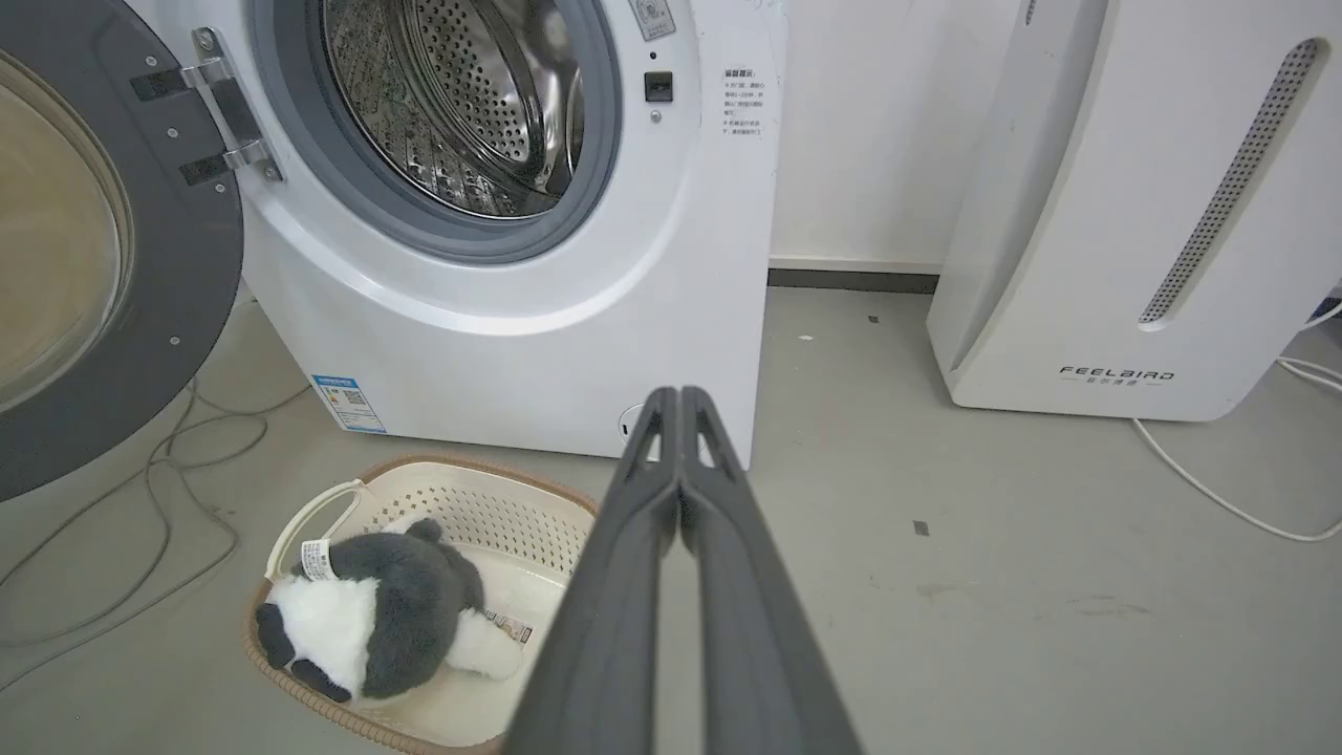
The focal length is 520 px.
Estimate how far from the lens the plush toy is. (Unit: cm)
39.7

Would the plush toy make it through a 20 centimetres-wide passage?
Yes

Estimate depth: the white FEELBIRD appliance. (Unit: cm)
56.0

